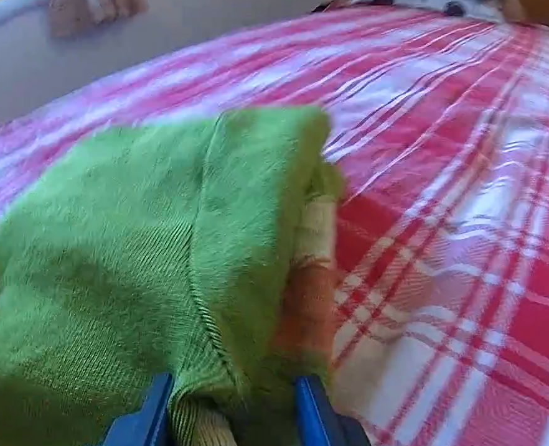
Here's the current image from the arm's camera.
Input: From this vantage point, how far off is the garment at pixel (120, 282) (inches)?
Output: 5.0
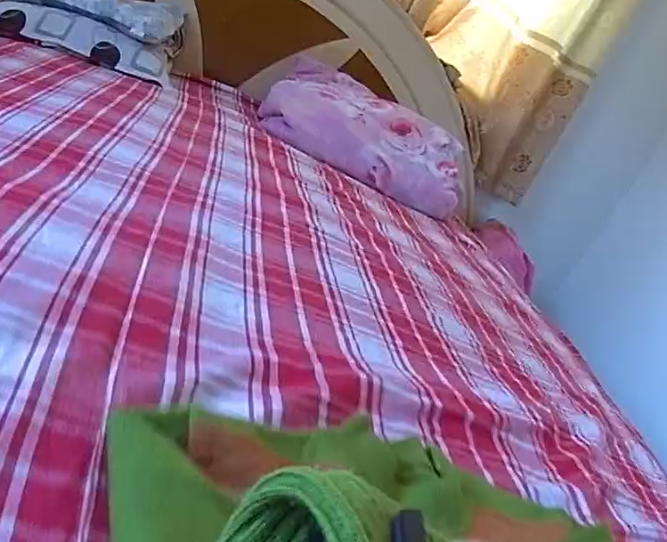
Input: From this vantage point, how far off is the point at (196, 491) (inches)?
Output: 9.8
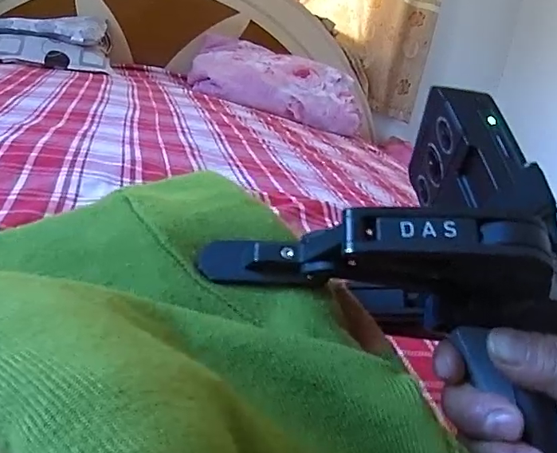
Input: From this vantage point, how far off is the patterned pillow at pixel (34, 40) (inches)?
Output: 53.1
